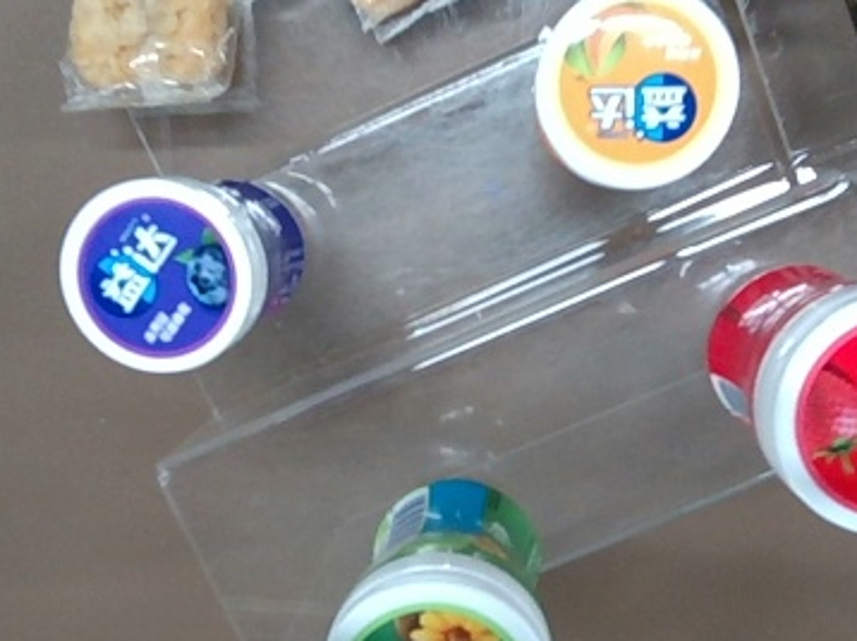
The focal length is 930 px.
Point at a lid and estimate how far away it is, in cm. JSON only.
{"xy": [637, 80], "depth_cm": 24.8}
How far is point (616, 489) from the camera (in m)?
0.290
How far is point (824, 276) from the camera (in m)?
0.259
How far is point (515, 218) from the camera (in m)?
0.421
